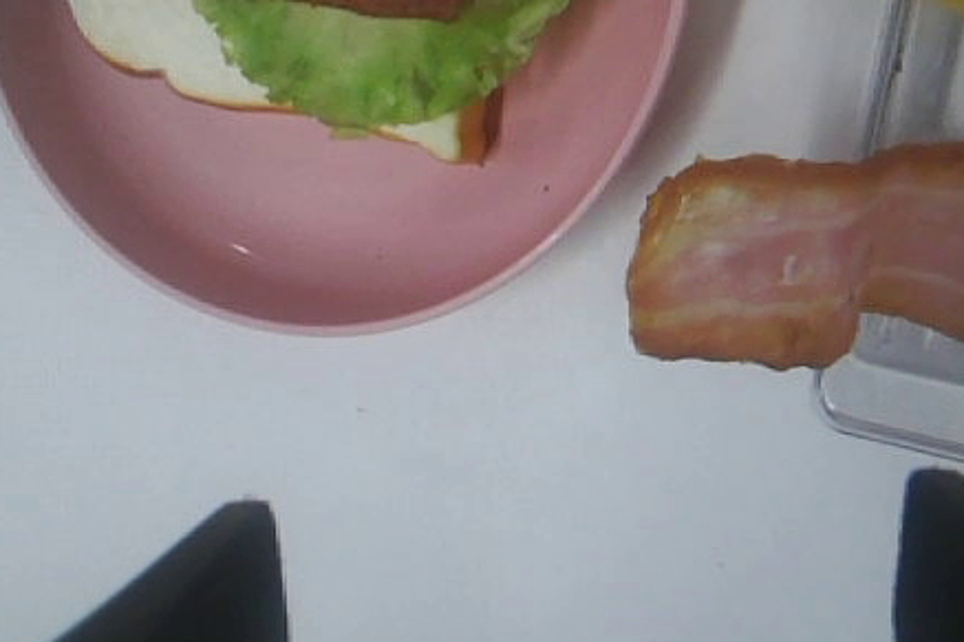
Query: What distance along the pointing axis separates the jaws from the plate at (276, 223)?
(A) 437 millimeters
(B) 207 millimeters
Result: B
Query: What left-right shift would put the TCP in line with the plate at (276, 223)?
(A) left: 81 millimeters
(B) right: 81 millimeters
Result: A
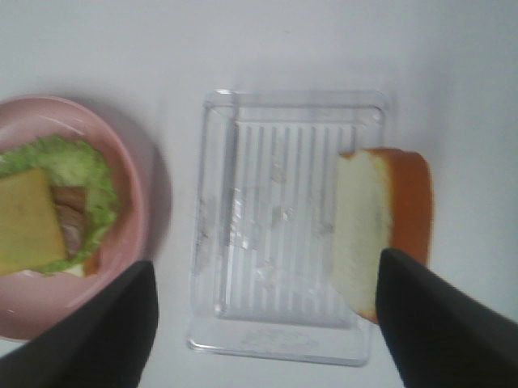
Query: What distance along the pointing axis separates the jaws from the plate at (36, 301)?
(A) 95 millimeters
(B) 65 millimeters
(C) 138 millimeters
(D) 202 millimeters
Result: D
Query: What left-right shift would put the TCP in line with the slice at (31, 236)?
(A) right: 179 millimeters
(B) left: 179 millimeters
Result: B
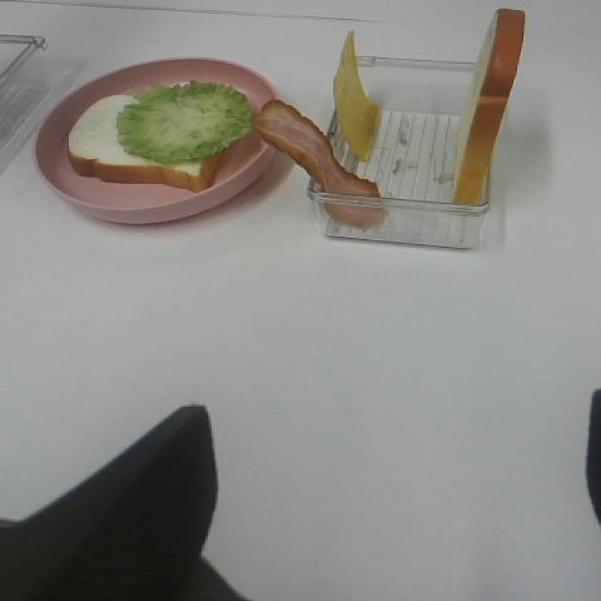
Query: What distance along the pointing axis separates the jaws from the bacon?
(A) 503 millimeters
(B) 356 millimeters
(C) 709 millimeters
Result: B
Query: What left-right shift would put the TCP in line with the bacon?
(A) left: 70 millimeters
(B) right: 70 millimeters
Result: A
